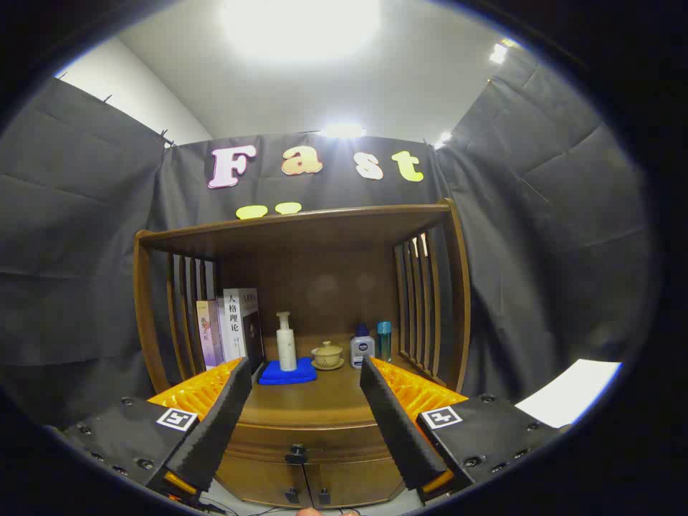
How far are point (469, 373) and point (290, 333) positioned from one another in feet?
3.167

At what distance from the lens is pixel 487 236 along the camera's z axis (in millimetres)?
1048

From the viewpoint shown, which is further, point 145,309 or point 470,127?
point 470,127

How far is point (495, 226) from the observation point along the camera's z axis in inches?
39.77

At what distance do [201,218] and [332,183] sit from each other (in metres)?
0.839

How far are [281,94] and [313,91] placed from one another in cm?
42.2

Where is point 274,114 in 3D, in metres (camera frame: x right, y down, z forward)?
(-0.863, -2.335, 2.602)

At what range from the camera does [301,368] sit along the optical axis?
51.2cm

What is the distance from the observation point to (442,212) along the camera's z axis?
36.0 centimetres

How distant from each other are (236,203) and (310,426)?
4.383 feet

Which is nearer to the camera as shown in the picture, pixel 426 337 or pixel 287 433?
pixel 287 433

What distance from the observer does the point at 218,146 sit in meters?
1.384

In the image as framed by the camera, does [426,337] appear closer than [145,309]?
No

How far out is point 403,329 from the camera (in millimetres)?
634

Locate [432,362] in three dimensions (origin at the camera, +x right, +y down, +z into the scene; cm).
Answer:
(20.0, 25.1, 43.5)

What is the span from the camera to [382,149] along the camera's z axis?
163.2 cm

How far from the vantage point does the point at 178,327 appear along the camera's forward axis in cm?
39.1

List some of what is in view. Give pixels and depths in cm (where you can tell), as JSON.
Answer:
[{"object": "small lidded cup", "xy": [327, 355], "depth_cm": 53.5}, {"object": "countertop stand books", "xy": [228, 330], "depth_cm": 43.5}, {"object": "white pump bottle", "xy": [286, 345], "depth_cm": 52.5}, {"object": "blue cloth", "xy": [280, 377], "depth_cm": 45.9}, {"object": "small dark knob", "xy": [296, 453]}]
